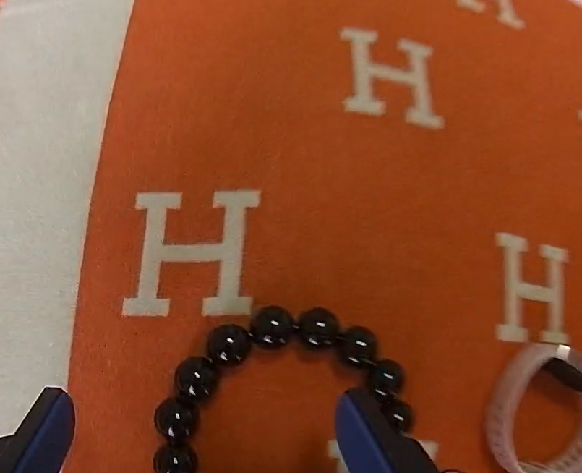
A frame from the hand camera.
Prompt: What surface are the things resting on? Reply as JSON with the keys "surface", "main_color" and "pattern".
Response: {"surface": "cloth", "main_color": "orange", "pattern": "pale letter H"}

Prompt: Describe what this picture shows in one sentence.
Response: A string of shiny black beads and part of a pink band lie on orange cloth with pale letter H shapes, with two dark gripper tips at the bottom edge.

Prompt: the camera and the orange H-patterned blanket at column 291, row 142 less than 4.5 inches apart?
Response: no

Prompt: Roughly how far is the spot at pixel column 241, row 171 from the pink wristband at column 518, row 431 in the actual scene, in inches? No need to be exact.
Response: about 6 inches

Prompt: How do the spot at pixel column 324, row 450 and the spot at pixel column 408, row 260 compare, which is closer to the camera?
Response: the spot at pixel column 324, row 450

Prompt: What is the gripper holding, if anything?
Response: Nothing; its jaws are open.

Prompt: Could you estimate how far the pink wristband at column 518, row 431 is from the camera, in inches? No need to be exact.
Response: about 6 inches

